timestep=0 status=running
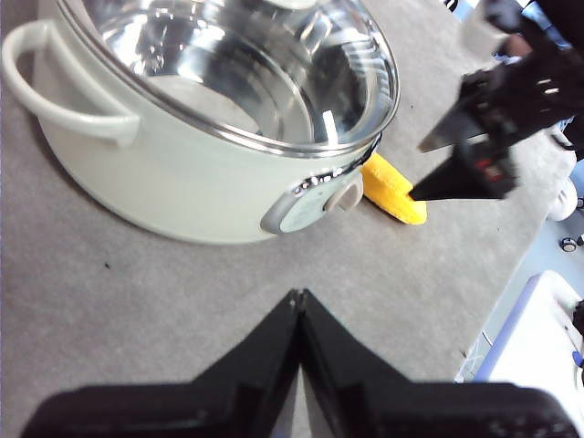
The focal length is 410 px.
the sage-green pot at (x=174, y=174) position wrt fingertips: 0.07 m to the left / 0.01 m up / 0.12 m forward
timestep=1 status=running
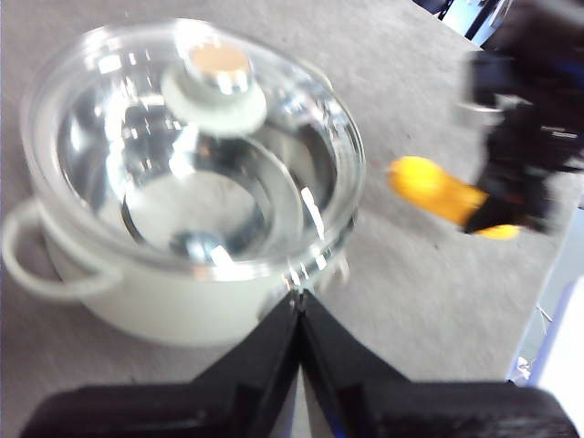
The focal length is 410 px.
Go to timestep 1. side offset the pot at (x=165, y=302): 0.09 m to the left
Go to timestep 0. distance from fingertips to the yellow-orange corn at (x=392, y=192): 0.32 m
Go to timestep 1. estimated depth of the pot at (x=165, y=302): 0.27 m
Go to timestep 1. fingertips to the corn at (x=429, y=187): 0.29 m
